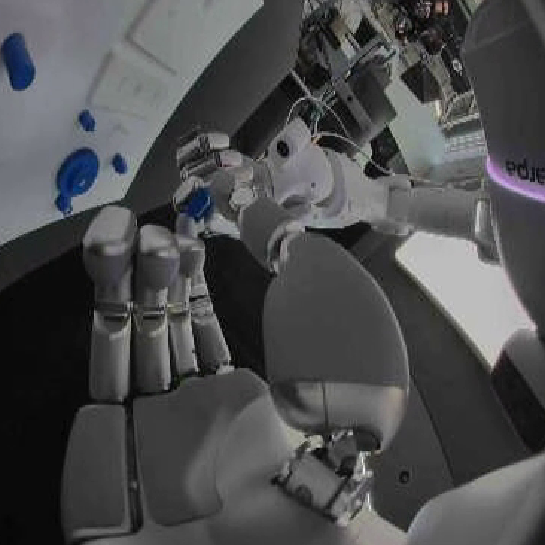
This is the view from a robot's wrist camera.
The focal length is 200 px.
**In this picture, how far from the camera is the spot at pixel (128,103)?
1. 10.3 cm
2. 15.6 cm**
2

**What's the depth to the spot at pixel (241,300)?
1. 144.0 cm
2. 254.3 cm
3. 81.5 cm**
1

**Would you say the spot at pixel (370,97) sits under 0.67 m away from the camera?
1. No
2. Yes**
1

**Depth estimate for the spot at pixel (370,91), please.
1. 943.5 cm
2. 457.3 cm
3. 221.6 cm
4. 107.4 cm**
4

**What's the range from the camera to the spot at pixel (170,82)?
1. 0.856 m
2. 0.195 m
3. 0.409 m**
2

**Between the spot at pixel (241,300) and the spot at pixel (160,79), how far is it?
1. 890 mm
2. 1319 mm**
2

